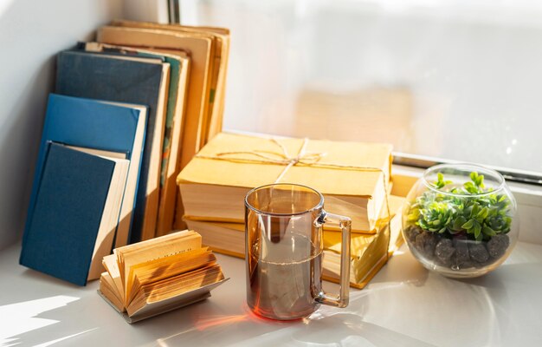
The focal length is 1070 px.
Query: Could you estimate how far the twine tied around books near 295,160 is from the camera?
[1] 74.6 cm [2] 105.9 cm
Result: [2] 105.9 cm
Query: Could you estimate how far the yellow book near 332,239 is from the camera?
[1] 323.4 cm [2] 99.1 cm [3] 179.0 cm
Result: [2] 99.1 cm
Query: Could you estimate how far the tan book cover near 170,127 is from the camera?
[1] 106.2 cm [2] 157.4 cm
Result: [1] 106.2 cm
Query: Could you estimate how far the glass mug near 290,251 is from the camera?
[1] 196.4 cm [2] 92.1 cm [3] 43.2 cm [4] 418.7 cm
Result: [2] 92.1 cm
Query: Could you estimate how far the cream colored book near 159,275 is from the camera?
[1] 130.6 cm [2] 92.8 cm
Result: [2] 92.8 cm
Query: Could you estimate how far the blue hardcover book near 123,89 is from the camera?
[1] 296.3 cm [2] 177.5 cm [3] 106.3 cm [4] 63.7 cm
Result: [3] 106.3 cm
